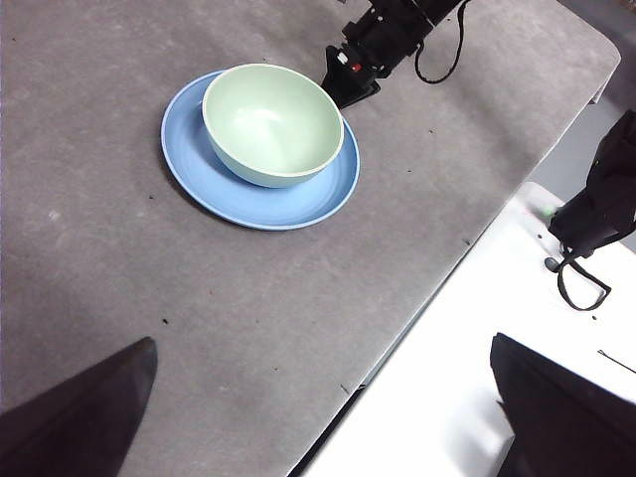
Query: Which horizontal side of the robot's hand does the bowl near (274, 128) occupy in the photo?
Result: Left
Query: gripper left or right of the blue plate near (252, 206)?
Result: Right
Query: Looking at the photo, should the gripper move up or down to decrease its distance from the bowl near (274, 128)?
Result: Up
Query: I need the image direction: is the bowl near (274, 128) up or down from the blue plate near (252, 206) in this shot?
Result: Up
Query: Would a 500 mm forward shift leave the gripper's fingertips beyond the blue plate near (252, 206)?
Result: Yes
